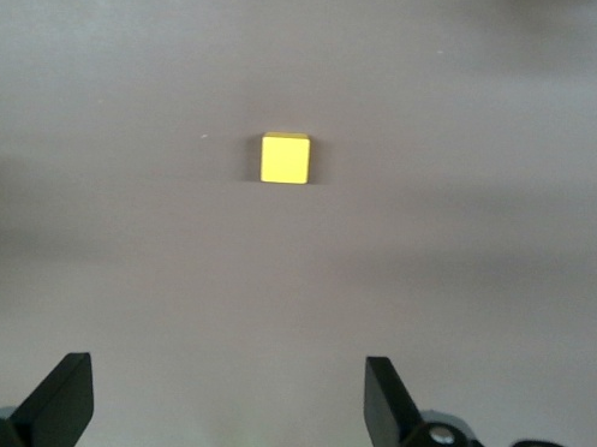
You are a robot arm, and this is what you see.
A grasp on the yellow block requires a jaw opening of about 52 millimetres.
